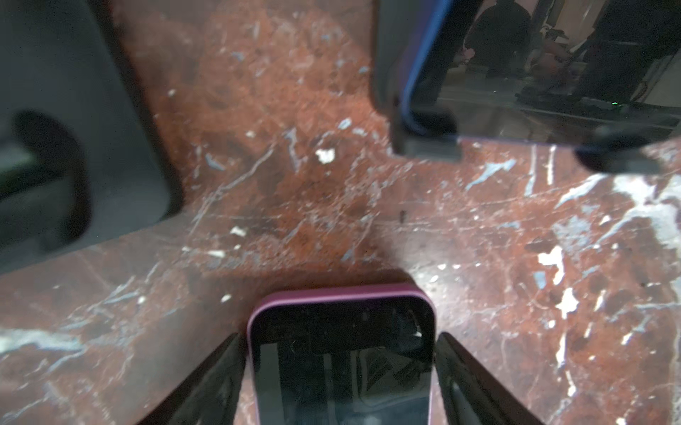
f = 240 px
The distance separating the phone at 341,344 from the fingertips is 0.3 inches.
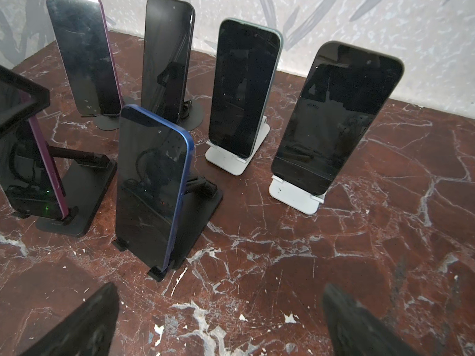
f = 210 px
The distance separating the blue-edged phone at 157,147 from the fingertips is 4.3 inches.
